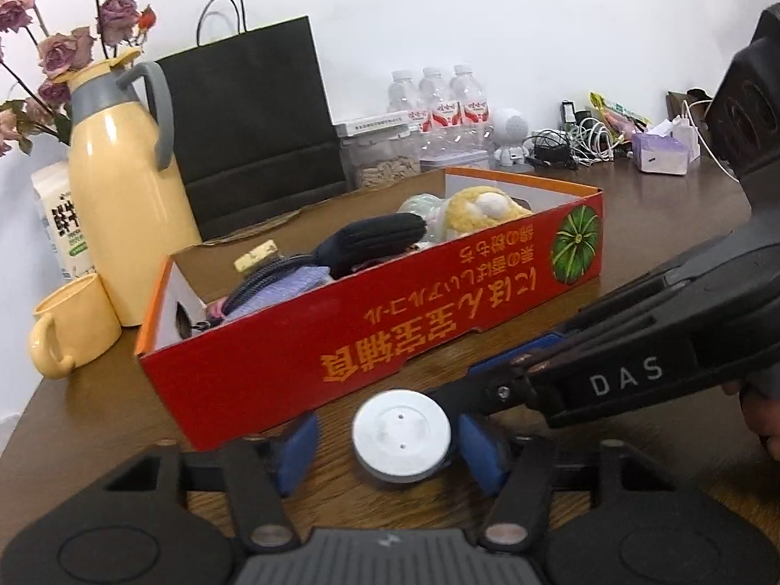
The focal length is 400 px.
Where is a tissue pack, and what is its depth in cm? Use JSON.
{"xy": [659, 149], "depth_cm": 57.6}
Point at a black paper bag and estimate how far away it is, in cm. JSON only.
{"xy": [254, 122], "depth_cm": 49.6}
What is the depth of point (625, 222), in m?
0.403
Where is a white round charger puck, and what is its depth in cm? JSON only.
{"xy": [401, 433], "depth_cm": 15.5}
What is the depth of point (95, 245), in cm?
35.5
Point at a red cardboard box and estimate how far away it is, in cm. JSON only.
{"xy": [393, 348], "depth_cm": 23.0}
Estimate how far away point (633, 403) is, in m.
0.095
